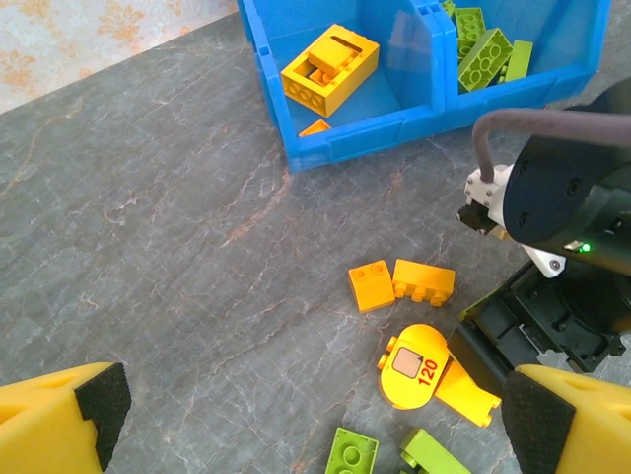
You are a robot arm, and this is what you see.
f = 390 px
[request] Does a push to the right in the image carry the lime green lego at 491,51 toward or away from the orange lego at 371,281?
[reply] away from
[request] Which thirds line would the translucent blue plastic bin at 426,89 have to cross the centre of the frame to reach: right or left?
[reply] left
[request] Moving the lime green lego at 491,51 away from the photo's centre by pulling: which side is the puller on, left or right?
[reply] right
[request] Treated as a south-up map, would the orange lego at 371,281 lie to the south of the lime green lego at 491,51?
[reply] no
